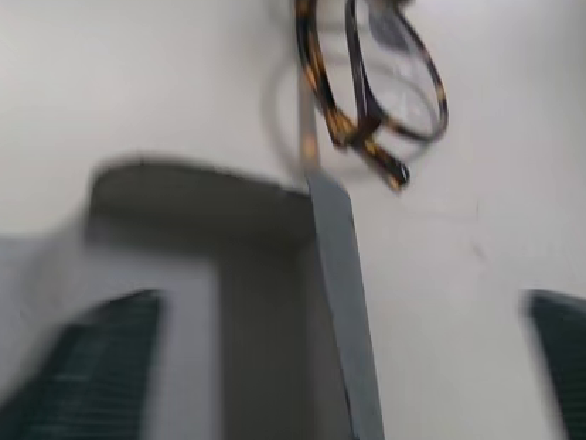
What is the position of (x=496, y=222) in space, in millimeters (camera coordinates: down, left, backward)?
(1, -58, -160)

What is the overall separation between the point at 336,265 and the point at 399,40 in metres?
0.117

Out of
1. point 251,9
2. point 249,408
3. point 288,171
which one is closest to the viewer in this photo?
point 249,408

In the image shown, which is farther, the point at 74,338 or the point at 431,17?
the point at 431,17

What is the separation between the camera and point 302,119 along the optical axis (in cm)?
16.9

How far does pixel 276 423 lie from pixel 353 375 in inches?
0.99

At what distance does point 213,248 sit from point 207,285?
0.034 ft

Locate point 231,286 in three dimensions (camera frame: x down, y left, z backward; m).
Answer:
(0.016, 0.014, -0.131)

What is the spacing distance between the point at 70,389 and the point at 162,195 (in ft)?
0.233

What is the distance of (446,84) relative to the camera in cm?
19.2

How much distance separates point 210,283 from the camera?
130mm

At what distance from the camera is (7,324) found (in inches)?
4.51

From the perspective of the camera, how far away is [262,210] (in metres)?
0.131

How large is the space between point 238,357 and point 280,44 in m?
0.110

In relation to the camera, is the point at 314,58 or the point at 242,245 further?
the point at 314,58

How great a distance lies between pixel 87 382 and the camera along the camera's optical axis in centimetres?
6.7

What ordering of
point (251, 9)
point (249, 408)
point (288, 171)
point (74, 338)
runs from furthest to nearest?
point (251, 9)
point (288, 171)
point (249, 408)
point (74, 338)

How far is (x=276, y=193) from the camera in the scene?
0.413 ft

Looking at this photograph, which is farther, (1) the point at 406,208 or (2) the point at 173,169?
(1) the point at 406,208

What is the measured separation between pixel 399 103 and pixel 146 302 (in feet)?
0.383

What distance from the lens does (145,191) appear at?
0.429 ft

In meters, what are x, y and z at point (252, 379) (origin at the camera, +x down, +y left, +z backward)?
(0.035, 0.009, -0.118)

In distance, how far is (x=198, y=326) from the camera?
12.3 cm
